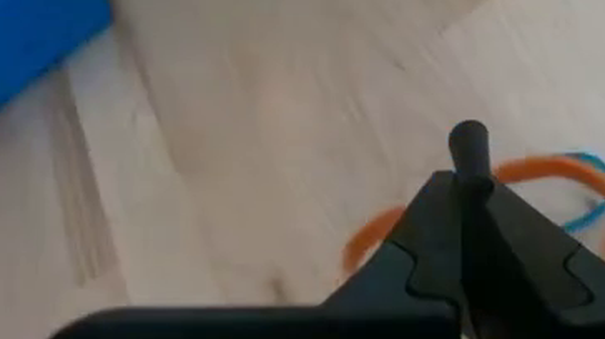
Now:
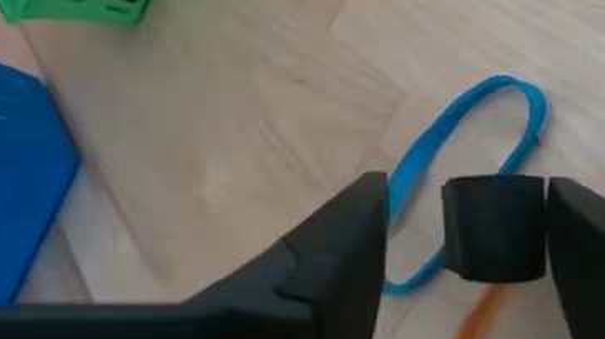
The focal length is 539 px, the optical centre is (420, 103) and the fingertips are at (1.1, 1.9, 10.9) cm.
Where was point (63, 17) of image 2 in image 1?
out of view
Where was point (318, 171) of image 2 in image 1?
[389, 150]
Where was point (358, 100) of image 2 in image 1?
[451, 108]
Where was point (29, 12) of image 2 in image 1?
out of view
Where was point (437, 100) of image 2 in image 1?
[525, 142]
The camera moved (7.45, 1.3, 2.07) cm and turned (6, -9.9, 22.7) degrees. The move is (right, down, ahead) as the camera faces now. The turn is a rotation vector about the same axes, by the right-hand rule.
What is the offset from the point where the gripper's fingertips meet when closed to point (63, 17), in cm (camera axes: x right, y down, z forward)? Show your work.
Same point in image 1: out of view, so can't triangulate
Estimated depth ≈ 25.2 cm
Right of the camera ≈ -16.9 cm
Down from the camera ≈ -4.1 cm
Offset = (right, down, depth) - fingertips = (-16.9, -4.1, 25.2) - (1.1, 1.9, 10.9) = (-18.0, -6.0, 14.3) cm
If I closed now, would that point be between the fingertips? no
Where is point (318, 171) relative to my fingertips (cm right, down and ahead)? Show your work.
Same point in image 1: (389, 150)
Lens distortion: small
Without the rotation = (389, 150) rotated by (-6, 9.9, -22.7) degrees = (513, 197)
Disparity in x = 513 - 318 = 195 px
Pixels from centre = 513 - 420 = 93 px
Depth = (focal length * move right - pixels from centre * move ahead) / disparity = (539 * 7.45 - 93 * 2.07) / 195 = (4015.55 - 192.51) / 195 = 3823.04 / 195 = 19.6 cm
Right of the camera = (x - centre x) * depth / focal length = (318 - 420) * 19.6 / 539 = -3.7 cm
Down from the camera = (y - centre y) * depth / focal length = (171 - 103) * 19.6 / 539 = 2.5 cm
Offset = (right, down, depth) - fingertips = (-3.7, 2.5, 19.6) - (1.1, 1.9, 10.9) = (-4.8, 0.6, 8.7) cm
If I closed now, would that point be between the fingertips? no
